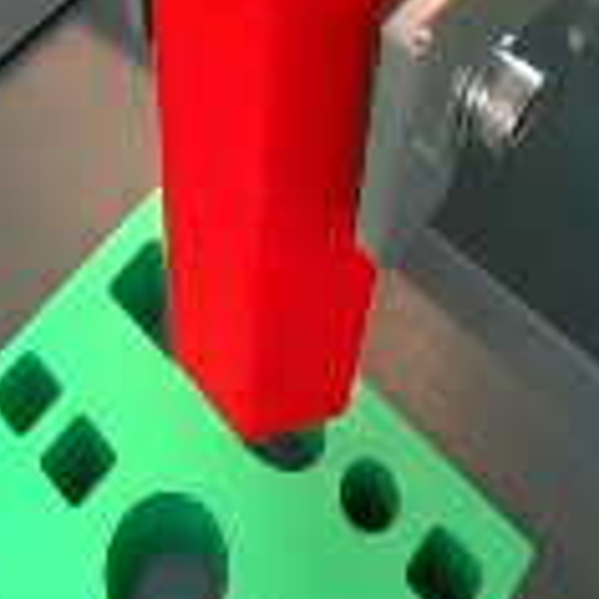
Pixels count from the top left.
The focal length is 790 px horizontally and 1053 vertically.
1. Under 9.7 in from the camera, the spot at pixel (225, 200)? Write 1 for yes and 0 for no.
1
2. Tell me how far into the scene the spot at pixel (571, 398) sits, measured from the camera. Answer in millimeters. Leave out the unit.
430
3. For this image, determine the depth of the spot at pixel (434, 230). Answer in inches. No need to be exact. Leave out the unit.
19
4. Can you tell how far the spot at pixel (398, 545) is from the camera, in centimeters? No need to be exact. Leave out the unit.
34
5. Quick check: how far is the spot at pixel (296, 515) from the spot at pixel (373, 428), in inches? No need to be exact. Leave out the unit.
2
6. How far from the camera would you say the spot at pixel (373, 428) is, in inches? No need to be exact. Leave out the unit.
14
